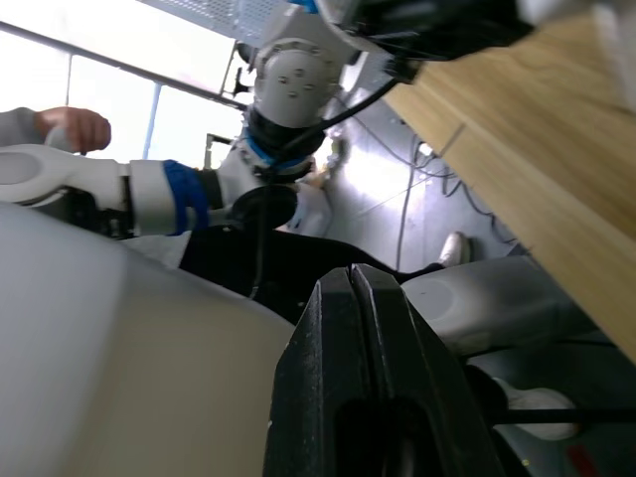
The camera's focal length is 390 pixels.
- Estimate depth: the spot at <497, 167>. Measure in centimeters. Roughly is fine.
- 38 cm.
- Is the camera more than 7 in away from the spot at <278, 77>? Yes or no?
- yes
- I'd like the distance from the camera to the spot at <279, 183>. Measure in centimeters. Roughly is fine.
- Depth: 34 cm.
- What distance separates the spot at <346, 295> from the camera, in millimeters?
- Around 79 mm.
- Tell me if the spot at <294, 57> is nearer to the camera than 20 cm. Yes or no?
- no
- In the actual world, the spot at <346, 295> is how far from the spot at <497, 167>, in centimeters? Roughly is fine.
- roughly 35 cm
